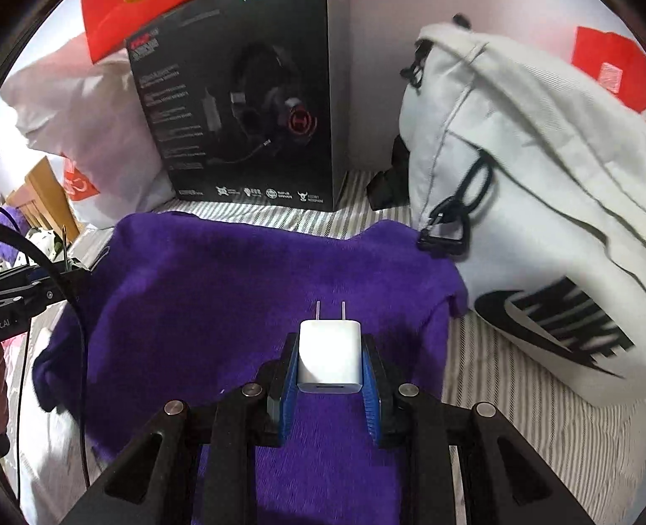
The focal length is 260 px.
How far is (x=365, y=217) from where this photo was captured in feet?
0.850

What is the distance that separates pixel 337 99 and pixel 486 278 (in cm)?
18.4

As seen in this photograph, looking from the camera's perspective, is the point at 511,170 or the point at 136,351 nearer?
the point at 511,170

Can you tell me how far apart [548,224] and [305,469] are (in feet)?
0.646

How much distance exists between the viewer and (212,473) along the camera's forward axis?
1.53 inches

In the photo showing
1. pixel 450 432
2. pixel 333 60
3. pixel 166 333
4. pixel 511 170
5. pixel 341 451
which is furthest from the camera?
pixel 166 333

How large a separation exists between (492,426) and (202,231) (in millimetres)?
237

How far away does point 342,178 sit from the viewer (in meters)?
0.278

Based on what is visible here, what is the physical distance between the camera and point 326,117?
18.5 cm

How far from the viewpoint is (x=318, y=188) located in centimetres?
24.5

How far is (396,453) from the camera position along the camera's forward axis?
0.120 m

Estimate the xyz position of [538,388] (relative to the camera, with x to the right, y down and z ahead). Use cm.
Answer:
(17.1, 9.8, 13.2)

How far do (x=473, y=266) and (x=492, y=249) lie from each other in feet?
0.069

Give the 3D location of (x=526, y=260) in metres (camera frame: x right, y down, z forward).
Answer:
(0.111, -0.003, 0.109)

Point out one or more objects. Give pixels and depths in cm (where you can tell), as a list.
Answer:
- white charger plug (330, 357): 9.9 cm
- pale grey bag (547, 191)

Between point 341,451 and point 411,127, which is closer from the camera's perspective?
point 341,451

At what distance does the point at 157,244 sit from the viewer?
0.760 feet

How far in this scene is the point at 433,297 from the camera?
0.152 meters
